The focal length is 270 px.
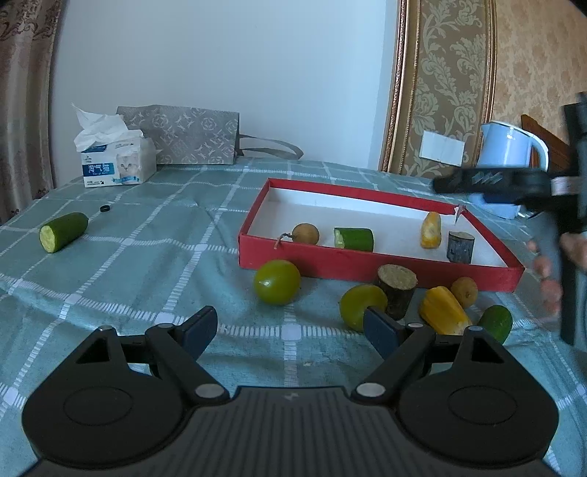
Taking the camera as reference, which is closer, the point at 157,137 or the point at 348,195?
the point at 348,195

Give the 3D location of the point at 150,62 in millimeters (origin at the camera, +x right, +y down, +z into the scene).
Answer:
(-463, -600, 670)

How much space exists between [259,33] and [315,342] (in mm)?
872

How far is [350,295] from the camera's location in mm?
185

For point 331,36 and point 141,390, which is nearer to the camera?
point 141,390

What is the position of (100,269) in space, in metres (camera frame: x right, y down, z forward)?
(-0.181, 0.023, 0.215)

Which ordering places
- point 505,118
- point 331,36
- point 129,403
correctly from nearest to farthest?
point 129,403, point 331,36, point 505,118

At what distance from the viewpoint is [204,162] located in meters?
0.537

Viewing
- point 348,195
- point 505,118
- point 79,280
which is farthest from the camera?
point 505,118

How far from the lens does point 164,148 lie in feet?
1.691

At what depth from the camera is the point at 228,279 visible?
229mm

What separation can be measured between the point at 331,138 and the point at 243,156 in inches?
12.48

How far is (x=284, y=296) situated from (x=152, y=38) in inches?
37.54

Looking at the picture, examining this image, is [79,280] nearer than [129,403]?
No

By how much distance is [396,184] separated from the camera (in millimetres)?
612

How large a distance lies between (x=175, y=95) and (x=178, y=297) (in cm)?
79.7

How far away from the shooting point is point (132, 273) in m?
0.218

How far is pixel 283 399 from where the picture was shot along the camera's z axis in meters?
0.057

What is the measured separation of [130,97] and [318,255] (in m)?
0.907

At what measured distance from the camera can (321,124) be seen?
0.808m

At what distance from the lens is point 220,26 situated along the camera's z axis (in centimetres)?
63.9

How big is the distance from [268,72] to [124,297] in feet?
2.572

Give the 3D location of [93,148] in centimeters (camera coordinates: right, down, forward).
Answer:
(-35.9, -17.4, 38.2)
